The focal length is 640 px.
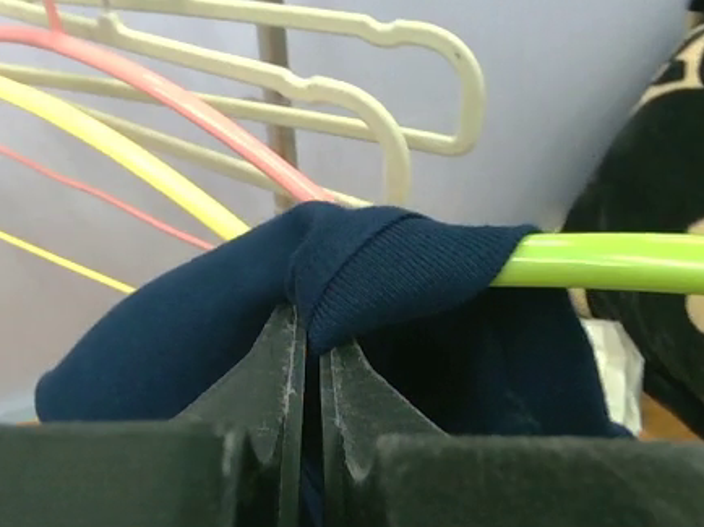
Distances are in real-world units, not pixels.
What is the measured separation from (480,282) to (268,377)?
45 mm

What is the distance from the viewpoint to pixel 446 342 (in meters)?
0.147

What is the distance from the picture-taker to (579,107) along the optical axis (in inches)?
30.08

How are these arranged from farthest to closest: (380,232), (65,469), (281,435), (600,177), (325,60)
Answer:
(600,177) > (325,60) > (380,232) > (281,435) > (65,469)

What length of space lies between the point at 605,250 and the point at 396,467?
97 millimetres

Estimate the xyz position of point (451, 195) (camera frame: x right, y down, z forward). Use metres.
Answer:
(0.120, -0.083, 0.775)

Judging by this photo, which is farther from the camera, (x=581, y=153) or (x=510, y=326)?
(x=581, y=153)

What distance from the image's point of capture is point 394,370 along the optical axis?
0.148m

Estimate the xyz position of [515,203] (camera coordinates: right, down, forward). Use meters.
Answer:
(0.208, -0.077, 0.821)

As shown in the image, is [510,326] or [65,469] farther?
[510,326]

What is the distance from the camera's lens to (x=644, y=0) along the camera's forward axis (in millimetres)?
702

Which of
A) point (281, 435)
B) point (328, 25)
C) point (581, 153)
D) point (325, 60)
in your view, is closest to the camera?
point (281, 435)

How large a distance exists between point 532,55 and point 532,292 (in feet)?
2.040

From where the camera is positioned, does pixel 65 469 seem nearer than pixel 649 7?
Yes

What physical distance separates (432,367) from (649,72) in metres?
0.749

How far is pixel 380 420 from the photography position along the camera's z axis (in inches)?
3.28

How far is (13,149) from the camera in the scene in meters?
0.551

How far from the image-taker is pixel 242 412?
8.4cm

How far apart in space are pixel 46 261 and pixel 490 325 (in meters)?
0.590

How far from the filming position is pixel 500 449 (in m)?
0.034

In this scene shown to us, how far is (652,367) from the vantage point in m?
0.667

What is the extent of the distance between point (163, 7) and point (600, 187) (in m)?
0.508

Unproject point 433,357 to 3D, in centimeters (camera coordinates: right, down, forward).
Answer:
(1.9, 2.2, 14.9)
